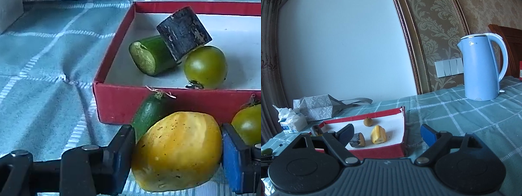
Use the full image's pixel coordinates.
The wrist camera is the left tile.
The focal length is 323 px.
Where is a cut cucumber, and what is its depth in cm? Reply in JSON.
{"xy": [152, 55], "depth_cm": 27.5}
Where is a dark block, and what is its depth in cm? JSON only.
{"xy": [183, 33], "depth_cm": 25.5}
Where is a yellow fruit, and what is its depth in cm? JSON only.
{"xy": [178, 151], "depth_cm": 12.6}
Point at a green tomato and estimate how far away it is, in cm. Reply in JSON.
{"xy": [259, 125], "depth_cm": 18.7}
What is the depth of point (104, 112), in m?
0.224
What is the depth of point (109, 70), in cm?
25.9
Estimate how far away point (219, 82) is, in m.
0.257
